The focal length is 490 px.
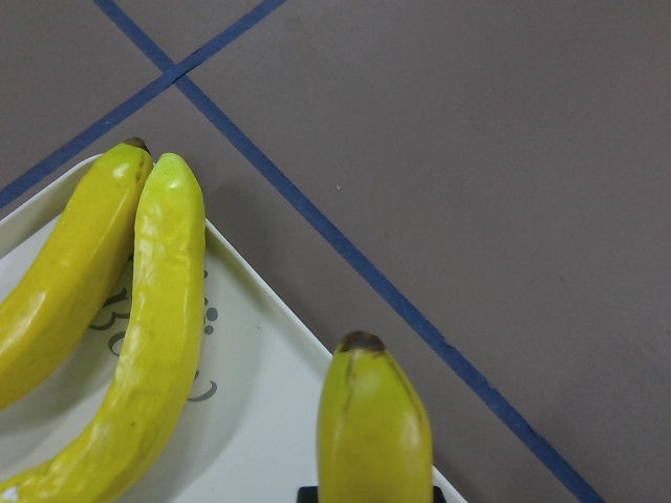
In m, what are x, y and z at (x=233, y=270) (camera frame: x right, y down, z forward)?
(-0.058, 0.009, 0.277)

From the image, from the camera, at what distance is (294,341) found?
0.879 feet

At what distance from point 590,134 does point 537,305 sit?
12.2 centimetres

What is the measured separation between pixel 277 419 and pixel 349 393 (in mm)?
133

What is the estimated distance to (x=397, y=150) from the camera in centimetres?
30.6

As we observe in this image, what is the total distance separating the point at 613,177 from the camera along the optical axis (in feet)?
1.01

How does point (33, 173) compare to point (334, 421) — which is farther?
point (33, 173)

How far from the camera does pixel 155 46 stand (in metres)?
0.32

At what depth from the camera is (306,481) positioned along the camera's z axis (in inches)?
9.83

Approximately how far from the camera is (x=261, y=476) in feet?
0.82

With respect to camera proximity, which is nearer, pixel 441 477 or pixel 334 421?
pixel 334 421

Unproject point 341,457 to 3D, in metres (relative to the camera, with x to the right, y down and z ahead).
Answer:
(0.001, 0.057, 0.136)

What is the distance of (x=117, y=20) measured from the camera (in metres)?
0.32

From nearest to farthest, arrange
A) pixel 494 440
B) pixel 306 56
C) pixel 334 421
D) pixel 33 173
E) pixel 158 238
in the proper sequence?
1. pixel 334 421
2. pixel 158 238
3. pixel 494 440
4. pixel 33 173
5. pixel 306 56

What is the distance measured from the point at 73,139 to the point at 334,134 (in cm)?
16.0

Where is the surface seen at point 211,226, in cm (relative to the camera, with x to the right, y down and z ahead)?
(-7.1, -1.6, 27.7)

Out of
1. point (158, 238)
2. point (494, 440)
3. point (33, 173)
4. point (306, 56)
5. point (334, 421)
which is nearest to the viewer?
point (334, 421)

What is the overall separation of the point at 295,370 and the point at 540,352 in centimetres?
13.9

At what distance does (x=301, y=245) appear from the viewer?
0.29m

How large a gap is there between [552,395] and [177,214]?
0.22 meters

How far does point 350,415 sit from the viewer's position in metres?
0.14

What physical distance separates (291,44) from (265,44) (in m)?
0.02

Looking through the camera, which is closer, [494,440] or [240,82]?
[494,440]
